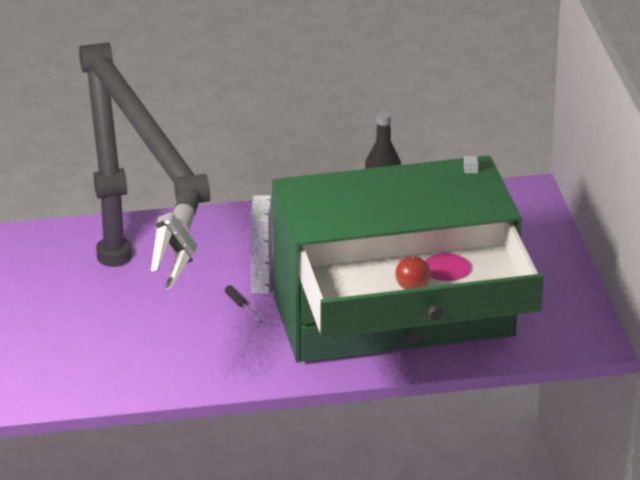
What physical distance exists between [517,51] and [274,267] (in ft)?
8.25

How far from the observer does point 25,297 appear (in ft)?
17.93

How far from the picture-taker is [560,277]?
5524 millimetres

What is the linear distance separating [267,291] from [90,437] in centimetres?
90.8

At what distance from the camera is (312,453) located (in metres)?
6.13

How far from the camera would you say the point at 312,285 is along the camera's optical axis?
5.05 metres

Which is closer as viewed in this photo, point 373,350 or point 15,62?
point 373,350

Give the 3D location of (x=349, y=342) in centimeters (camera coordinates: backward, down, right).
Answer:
(-525.4, 20.4, 5.9)

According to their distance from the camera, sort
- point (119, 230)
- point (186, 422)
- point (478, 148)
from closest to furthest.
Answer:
1. point (119, 230)
2. point (186, 422)
3. point (478, 148)

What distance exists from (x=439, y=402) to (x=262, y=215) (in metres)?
1.09

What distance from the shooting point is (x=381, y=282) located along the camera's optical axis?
5160mm

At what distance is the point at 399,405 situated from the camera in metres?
6.29

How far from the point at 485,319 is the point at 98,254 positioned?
2.795 ft

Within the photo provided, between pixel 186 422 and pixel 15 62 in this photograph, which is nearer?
pixel 186 422

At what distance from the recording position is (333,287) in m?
5.14

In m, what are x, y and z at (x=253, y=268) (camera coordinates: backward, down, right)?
(-5.442, 0.059, -0.137)

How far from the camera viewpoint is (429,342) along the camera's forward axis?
17.371ft
